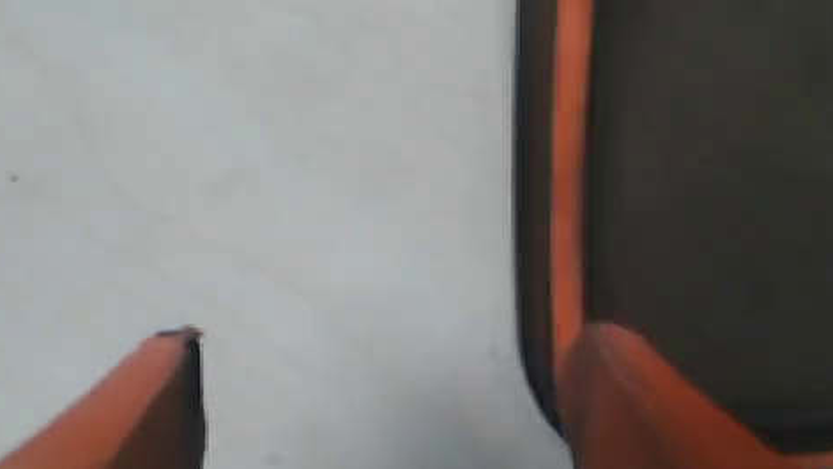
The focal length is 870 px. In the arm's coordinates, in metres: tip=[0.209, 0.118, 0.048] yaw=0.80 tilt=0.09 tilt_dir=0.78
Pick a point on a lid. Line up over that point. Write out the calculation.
Lid: pixel (773, 126)
Spot straight below the gripper: (365, 213)
Offset right in the image ≈ 0.083 m
Offset up in the image ≈ 0.018 m
Image right, in the arm's axes = (cos(yaw), sin(yaw)) = (cos(0.80), sin(0.80)) = (0.697, 0.717)
Image up, in the arm's axes = (-sin(yaw), cos(yaw)) = (-0.717, 0.697)
Move = offset right × image right + offset up × image up = 0.083 × (0.697, 0.717) + 0.018 × (-0.717, 0.697) = (0.045, 0.072) m
Target = tip + move = (0.209, 0.118) + (0.045, 0.072) = (0.254, 0.190) m
Distance to move = √(0.045² + 0.072²) = 0.085 m
Lined up before moving (within 0.02 m)? 0.085 ≥ 0.02, so no
